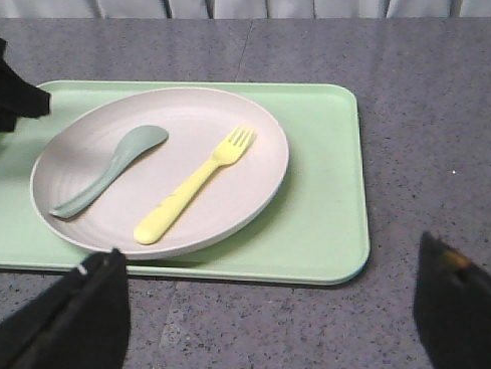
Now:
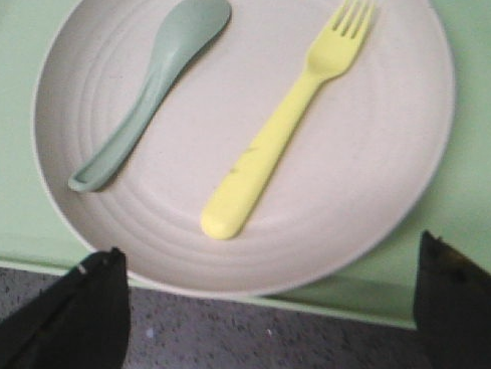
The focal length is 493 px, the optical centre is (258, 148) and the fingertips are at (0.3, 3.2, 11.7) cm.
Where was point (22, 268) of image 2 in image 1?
[0, 271]
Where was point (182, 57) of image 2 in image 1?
[134, 153]
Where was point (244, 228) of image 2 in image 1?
[162, 238]
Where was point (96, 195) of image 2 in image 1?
[65, 223]
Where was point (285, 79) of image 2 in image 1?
[197, 166]
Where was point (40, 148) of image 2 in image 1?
[35, 191]
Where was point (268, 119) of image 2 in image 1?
[184, 182]
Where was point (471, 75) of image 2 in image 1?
[306, 167]
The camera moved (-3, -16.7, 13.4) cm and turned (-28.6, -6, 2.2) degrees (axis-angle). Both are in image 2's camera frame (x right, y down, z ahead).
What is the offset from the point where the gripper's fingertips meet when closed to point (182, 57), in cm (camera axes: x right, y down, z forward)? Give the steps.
Same point in image 1: (134, 153)
Lens distortion: small
Corrected for the turn = (134, 153) rotated by (28.6, 6, -2.2) degrees = (172, -107)
Parallax in y = -107 - 57 = -164 px
Pixels from centre = -107 - 148 = -255 px
Depth = (focal length * move down - pixels from centre * move ahead) / parallax = (493 * (-16.7) - (-255) * 13.4) / (-164) = (-8233.1 - (-3417)) / (-164) = -4816.1 / (-164) = 29.4 cm
Right of the camera = (x - centre x) * depth / focal length = (182 - 258) * 29.4 / 493 = -4.5 cm
Down from the camera = (y - centre y) * depth / focal length = (57 - 148) * 29.4 / 493 = -5.4 cm
From the fingertips = (right, down, depth) - fingertips = (-4.5, -5.4, 29.4) - (0.3, 3.2, 11.7) = (-4.8, -8.6, 17.7) cm
Between the fingers? no
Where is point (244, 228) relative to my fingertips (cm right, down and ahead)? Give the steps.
Same point in image 1: (162, 238)
Lens distortion: small
Corrected for the turn = (162, 238) rotated by (28.6, 6, -2.2) degrees = (212, -11)
Parallax in y = -11 - 228 = -239 px
Pixels from centre = -11 - 148 = -159 px
Depth = (focal length * move down - pixels from centre * move ahead) / parallax = (493 * (-16.7) - (-159) * 13.4) / (-239) = (-8233.1 - (-2130.6)) / (-239) = -6102.5 / (-239) = 25.5 cm
Right of the camera = (x - centre x) * depth / focal length = (244 - 258) * 25.5 / 493 = -0.7 cm
Down from the camera = (y - centre y) * depth / focal length = (228 - 148) * 25.5 / 493 = 4.1 cm
From the fingertips = (right, down, depth) - fingertips = (-0.7, 4.1, 25.5) - (0.3, 3.2, 11.7) = (-1.0, 0.9, 13.8) cm
Between the fingers? no
